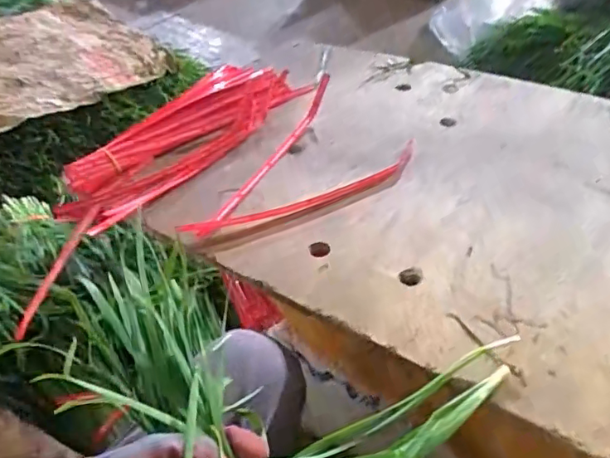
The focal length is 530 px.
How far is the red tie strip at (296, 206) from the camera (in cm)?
60.7
